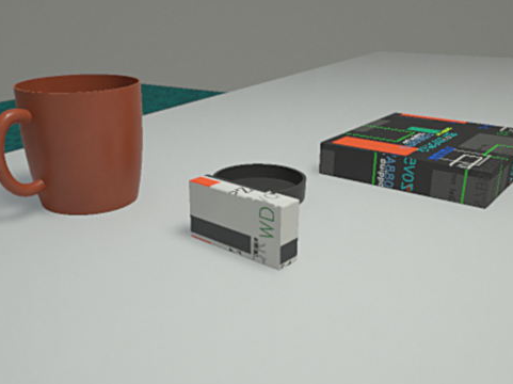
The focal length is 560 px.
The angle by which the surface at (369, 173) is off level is 90 degrees.
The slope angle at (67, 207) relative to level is 78 degrees.
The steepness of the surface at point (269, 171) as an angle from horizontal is 88 degrees.
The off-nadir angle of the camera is 70 degrees.
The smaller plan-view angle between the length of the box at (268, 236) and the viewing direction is 50 degrees.
